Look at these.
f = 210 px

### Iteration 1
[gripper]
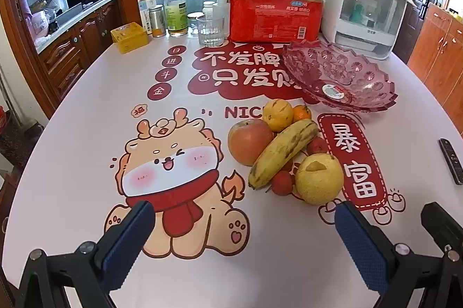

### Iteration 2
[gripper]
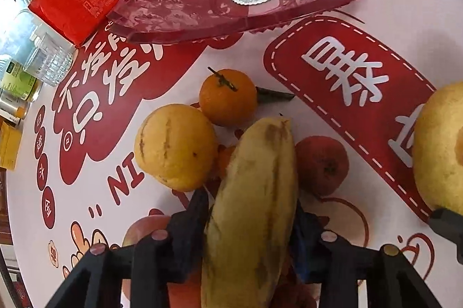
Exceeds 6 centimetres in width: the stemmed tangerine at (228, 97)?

No.

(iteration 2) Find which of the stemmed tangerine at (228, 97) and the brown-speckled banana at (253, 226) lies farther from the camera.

The stemmed tangerine.

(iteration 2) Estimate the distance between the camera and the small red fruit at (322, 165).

10.6 centimetres.

